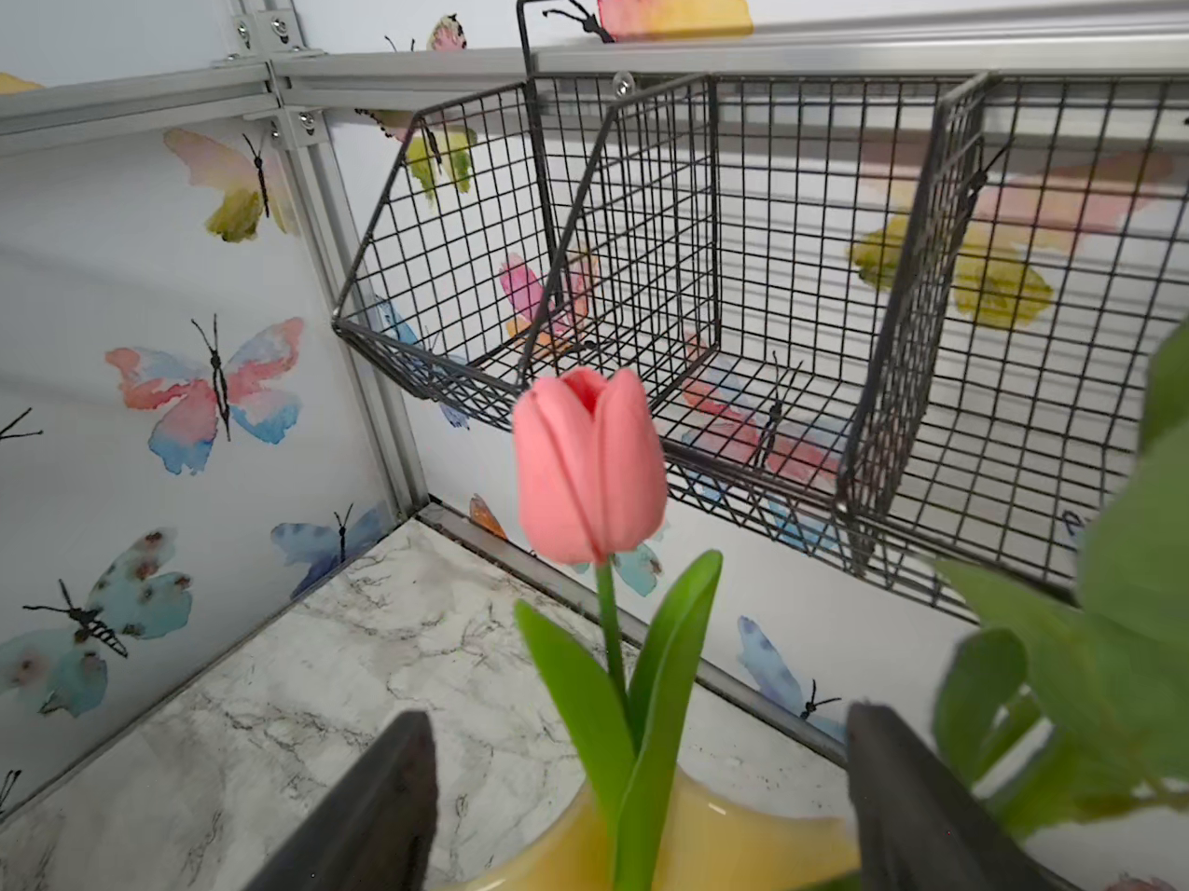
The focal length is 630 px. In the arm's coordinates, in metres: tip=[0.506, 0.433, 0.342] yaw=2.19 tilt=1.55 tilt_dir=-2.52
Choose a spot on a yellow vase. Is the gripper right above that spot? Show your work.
Yellow vase: at (725, 864)
Going straight down, the gripper lands: below the picture
Gap right in the picture ≈ 0.021 m
Gap up in the picture ≈ 0.036 m
Picture right, in the arm's axes = (cos(yaw), sin(yaw)) = (cos(2.19), sin(2.19)) = (-0.580, 0.814)
Picture up, in the arm's axes = (-sin(yaw), cos(yaw)) = (-0.814, -0.580)
Move = gap right · picture right + gap up · picture up = 0.021 · (-0.580, 0.814) + 0.036 · (-0.814, -0.580) = (-0.041, -0.004) m
Target = tip + move = (0.506, 0.433) + (-0.041, -0.004) = (0.465, 0.429) m
Length of the move = √((-0.041)² + (-0.004)²) = 0.041 m
Lined up (within 0.02 m)? 0.041 ≥ 0.02, so no
